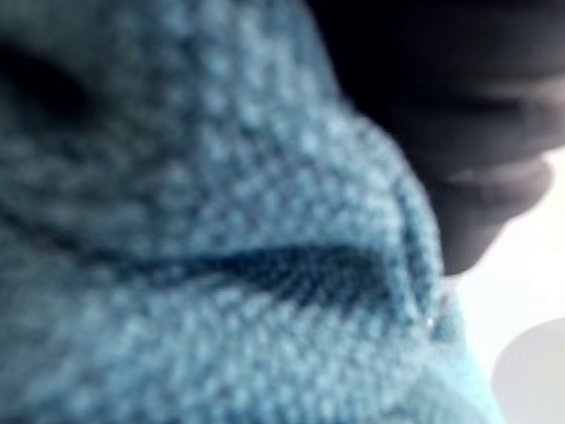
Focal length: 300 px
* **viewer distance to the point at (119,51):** 4cm
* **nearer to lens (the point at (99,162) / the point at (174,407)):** The point at (174,407)
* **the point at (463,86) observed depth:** 6cm
